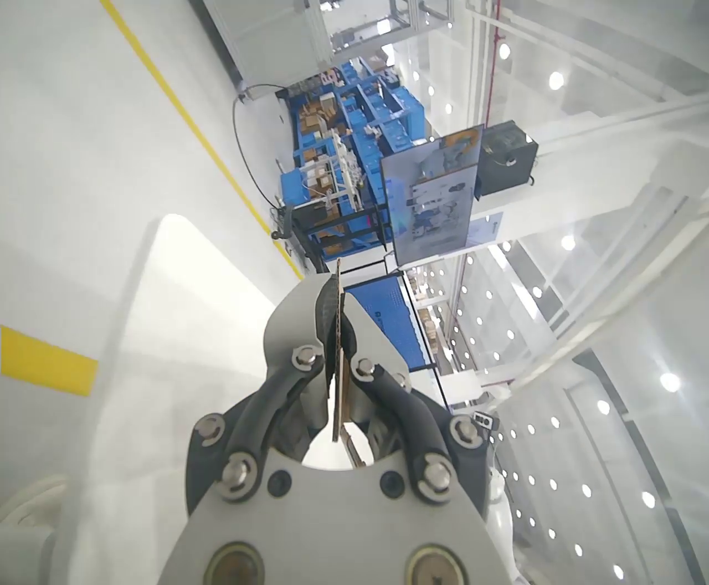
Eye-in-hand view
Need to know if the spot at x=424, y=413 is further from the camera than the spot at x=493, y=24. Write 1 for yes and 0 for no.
0
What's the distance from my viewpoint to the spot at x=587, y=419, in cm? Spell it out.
four hundred fifty-one centimetres
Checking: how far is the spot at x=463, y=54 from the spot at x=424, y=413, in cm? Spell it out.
six hundred eighty-three centimetres
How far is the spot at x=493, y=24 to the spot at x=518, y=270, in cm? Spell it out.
four hundred thirty-four centimetres
